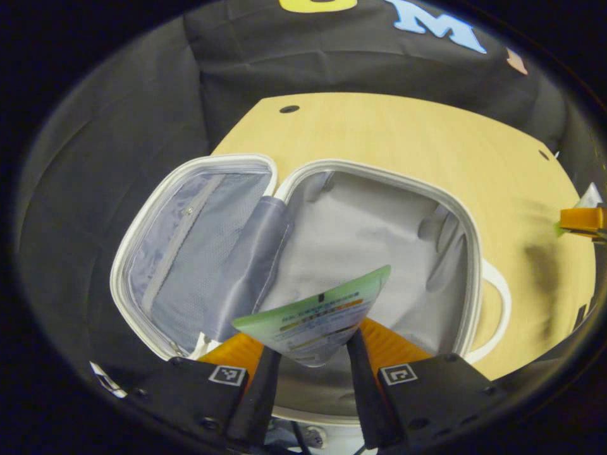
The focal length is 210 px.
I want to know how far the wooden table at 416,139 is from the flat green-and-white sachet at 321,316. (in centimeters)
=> approx. 43.3 cm
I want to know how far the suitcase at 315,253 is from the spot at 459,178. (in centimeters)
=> approx. 30.4 cm
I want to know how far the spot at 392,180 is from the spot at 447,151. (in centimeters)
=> approx. 25.2 cm
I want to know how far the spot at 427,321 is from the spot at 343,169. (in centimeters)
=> approx. 22.3 cm
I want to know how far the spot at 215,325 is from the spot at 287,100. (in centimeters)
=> approx. 66.7 cm
